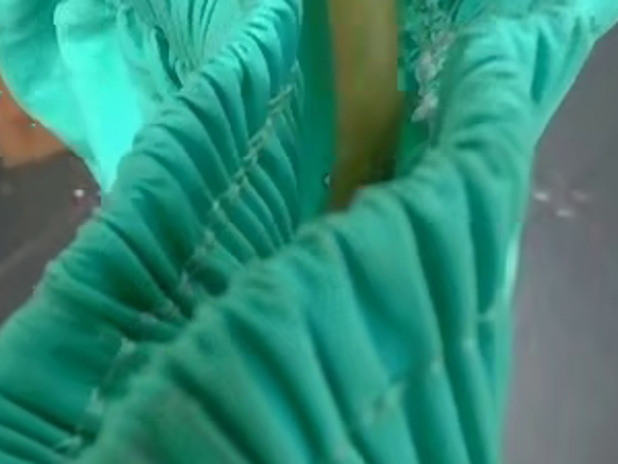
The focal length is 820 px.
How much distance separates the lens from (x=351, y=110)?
4.06 inches

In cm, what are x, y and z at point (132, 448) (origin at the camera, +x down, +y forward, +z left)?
(1.9, 6.9, 1.6)

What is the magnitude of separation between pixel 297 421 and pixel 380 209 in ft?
0.072

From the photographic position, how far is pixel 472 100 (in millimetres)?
90

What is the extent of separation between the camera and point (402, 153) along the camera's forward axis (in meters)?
0.104

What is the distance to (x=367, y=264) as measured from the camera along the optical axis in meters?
0.080

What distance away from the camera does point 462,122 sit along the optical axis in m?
0.089

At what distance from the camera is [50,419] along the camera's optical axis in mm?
92

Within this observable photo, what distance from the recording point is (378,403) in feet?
0.261

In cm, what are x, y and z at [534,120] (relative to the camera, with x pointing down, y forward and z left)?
(-1.2, 9.7, -2.5)

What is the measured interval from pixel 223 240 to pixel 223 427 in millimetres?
32

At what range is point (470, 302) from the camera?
3.32 inches

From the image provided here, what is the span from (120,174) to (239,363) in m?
0.032

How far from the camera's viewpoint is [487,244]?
0.085m

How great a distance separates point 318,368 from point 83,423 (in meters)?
0.033

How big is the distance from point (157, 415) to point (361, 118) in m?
0.049

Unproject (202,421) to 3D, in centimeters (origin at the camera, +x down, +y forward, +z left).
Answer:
(1.7, 7.1, 1.0)

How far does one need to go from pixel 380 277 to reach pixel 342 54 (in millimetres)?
37

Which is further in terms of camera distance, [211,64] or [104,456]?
[211,64]
